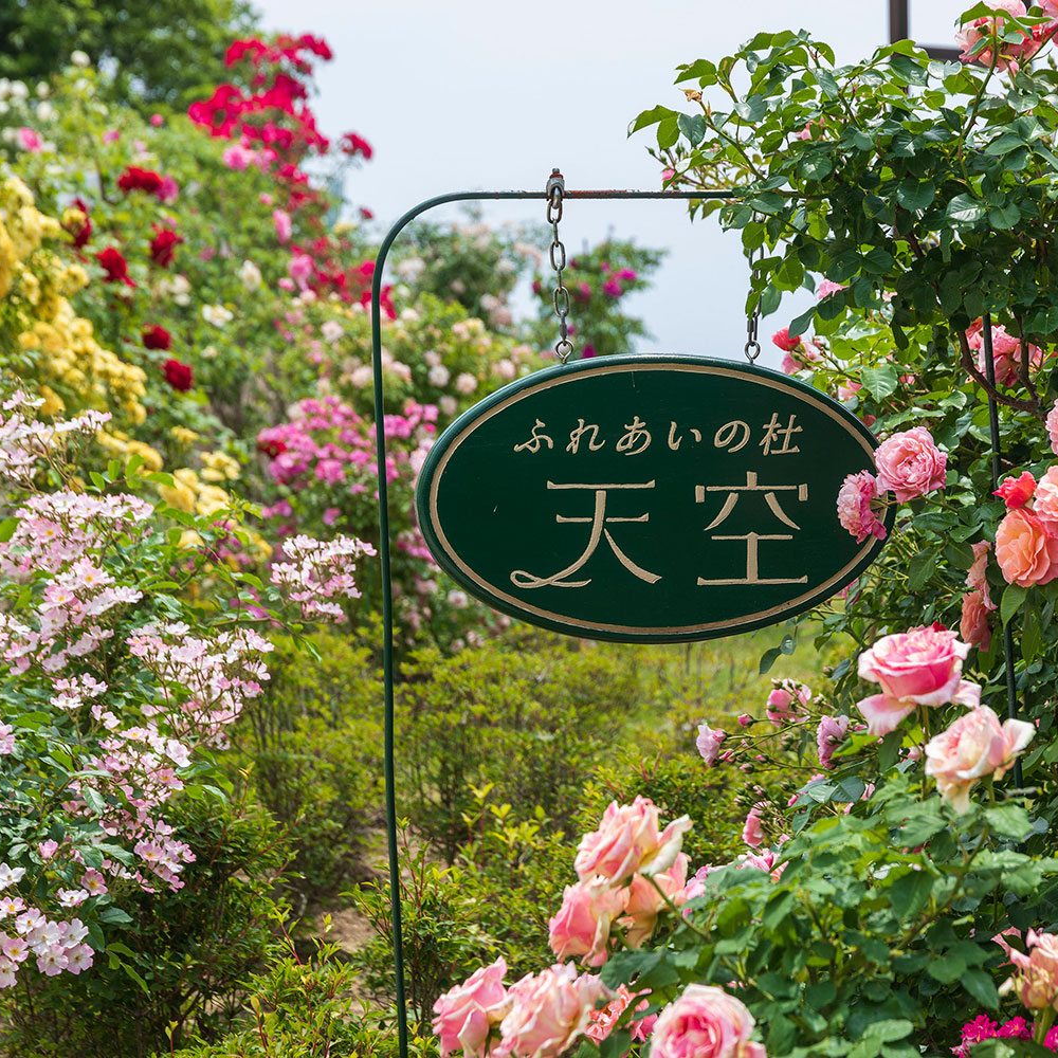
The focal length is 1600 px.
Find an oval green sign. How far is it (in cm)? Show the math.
Position in the image: (645, 498)
Opposite edges: (417, 502), (871, 467)
Size in pixels = √((871 − 417)² + (502 − 467)²) = 455 px
True size ≈ 58.6 cm
Depth = focal length × true size / size in pixels = 1600 × 58.6 / 455 = 206.1 cm
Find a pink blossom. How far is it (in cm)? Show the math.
Position in the image: (974, 750)
Opposite edges: (936, 787), (1023, 721)
Size in pixels = √((1023 − 936)² + (787 − 721)²) = 109 px
True size ≈ 10.0 cm
Depth = focal length × true size / size in pixels = 1600 × 10.0 / 109 = 146.8 cm
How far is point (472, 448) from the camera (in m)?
2.029
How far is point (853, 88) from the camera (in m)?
1.917
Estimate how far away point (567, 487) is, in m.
2.051
